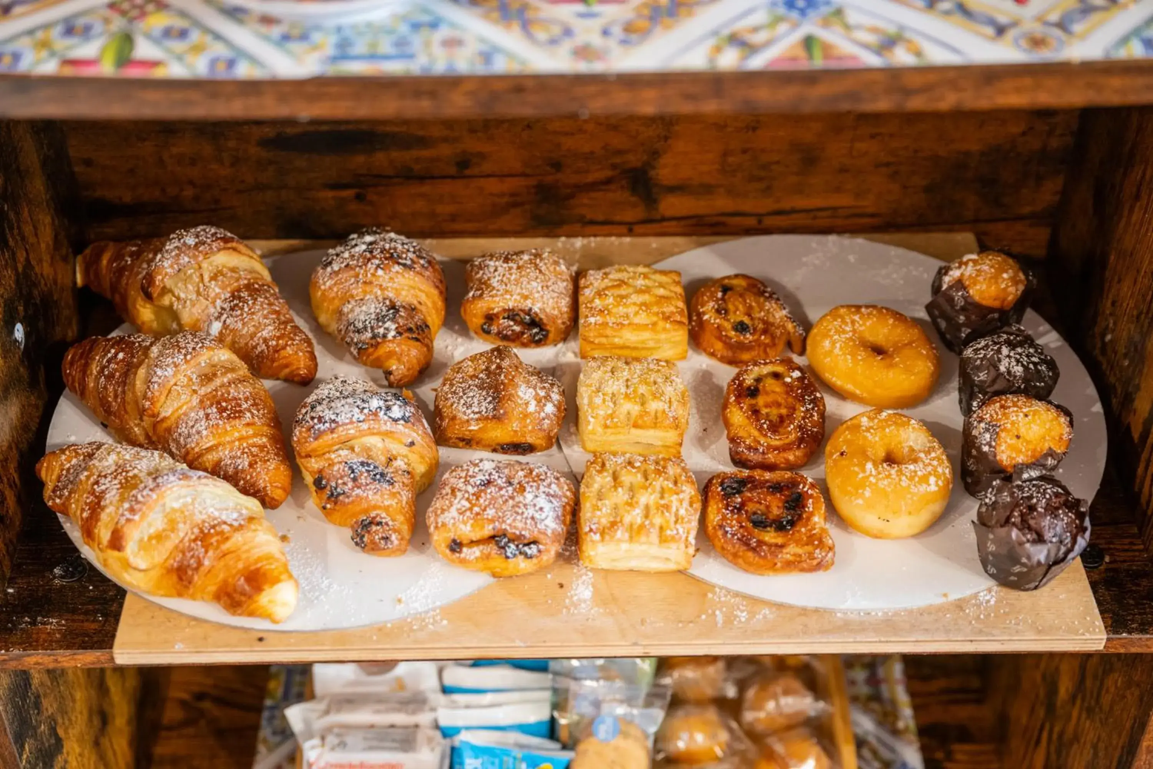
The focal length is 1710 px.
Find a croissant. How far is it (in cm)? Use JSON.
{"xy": [170, 528], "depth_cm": 93.9}
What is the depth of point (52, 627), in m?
0.968
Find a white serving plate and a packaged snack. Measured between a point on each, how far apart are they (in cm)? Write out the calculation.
White serving plate: pixel (811, 300), depth ≈ 113.5 cm
Packaged snack: pixel (375, 677), depth ≈ 120.5 cm
Offset across the image ≈ 39.8 cm
Depth offset = 120.5 - 113.5 = 7.0 cm
Straight-line distance = √(offset across the image² + depth offset²) = √(39.8² + 7.0²) = 40.4 cm
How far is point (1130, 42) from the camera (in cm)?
82.9
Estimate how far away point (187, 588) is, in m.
0.942
